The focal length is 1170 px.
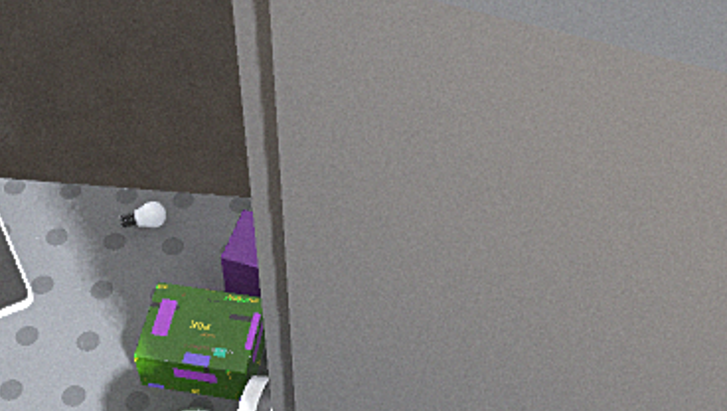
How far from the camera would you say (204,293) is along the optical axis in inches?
36.72

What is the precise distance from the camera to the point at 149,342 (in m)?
0.903

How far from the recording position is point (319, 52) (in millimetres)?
318

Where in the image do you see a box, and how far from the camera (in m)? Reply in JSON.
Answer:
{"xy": [200, 340], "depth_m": 0.905}

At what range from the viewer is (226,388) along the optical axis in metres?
0.911

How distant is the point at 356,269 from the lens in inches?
15.33

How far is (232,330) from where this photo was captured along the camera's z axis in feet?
2.989
